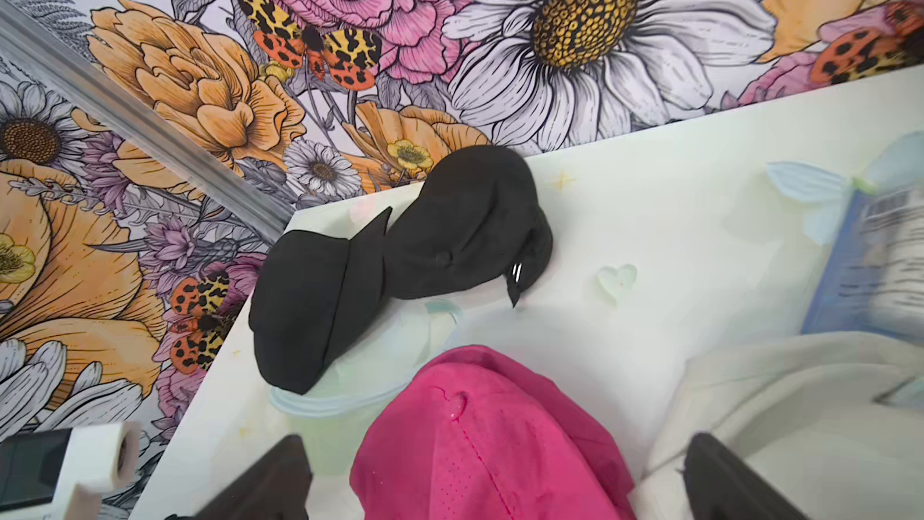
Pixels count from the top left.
Query: In a 1x2 grid whose cells are indexed by increasing x, which cell contains the barcode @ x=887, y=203, column 0 or column 1?
A. column 0
B. column 1
Result: B.
Query: Which sideways direction, right or left, would not bring the gripper nearer to the barcode as the camera sees it?
A. right
B. left
Result: B.
Query: If y coordinates were measured upward from the bottom edge of the photo, which of the barcode or the hot pink cap @ x=488, y=472 would have the larger y?
A. the barcode
B. the hot pink cap
Result: A.
